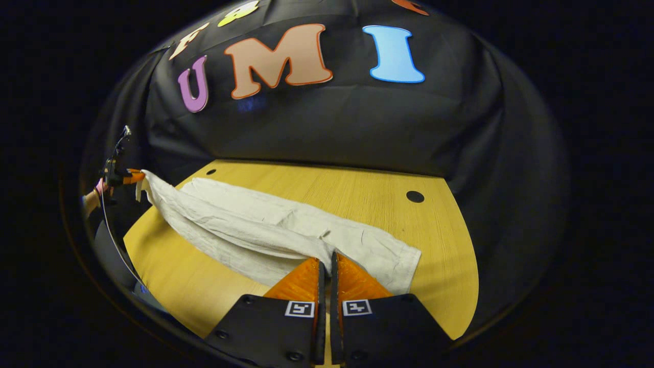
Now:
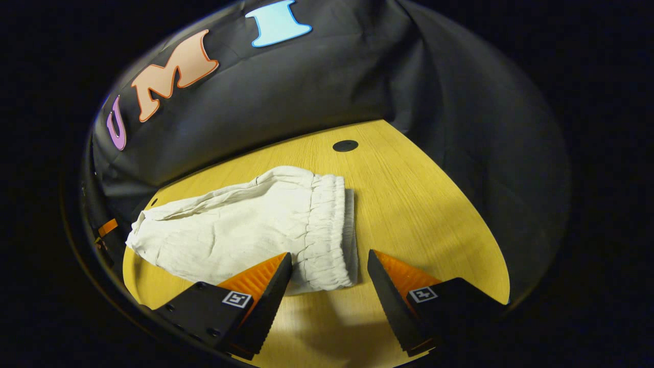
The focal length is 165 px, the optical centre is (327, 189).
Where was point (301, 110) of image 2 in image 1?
[391, 152]
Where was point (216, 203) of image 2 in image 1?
[312, 213]
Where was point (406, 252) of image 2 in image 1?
[434, 279]
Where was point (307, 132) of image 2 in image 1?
[386, 170]
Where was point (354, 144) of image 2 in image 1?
[421, 197]
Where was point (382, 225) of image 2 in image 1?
[427, 261]
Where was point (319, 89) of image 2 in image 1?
[411, 141]
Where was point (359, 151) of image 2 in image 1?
[424, 205]
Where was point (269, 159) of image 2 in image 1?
[353, 185]
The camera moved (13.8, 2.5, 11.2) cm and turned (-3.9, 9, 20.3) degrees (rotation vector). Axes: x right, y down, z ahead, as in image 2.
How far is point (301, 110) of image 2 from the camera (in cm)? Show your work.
Same point in image 1: (391, 152)
Lens distortion: too large to triangulate
Depth ≈ 40.7 cm
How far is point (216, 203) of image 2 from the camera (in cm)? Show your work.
Same point in image 1: (312, 213)
Lens distortion: too large to triangulate
Depth ≈ 26.1 cm
